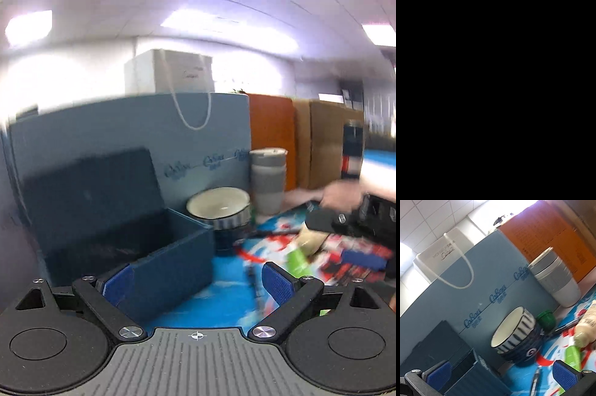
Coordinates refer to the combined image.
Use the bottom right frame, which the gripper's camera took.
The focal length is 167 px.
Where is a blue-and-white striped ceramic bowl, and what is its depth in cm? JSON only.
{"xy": [518, 341], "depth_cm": 31.7}
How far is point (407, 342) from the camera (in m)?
0.372
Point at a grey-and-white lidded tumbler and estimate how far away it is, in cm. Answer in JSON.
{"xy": [556, 278], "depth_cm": 36.4}
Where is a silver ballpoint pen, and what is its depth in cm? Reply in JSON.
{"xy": [533, 386], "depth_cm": 25.5}
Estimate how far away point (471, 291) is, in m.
0.396
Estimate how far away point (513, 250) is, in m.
0.411
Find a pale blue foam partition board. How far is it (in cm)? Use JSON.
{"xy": [485, 281], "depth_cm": 40.1}
